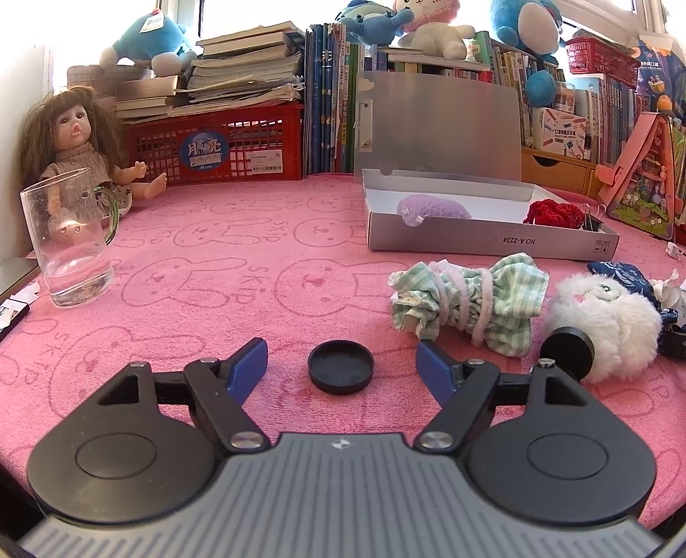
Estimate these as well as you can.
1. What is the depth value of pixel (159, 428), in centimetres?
Maybe 5.7 cm.
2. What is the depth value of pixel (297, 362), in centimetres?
Maybe 16.5 cm.
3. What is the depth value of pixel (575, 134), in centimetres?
Maybe 50.9 cm.
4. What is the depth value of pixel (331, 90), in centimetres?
Maybe 50.6 cm.
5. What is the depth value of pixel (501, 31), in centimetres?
Maybe 47.4 cm.
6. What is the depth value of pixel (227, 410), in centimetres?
Maybe 7.1 cm.
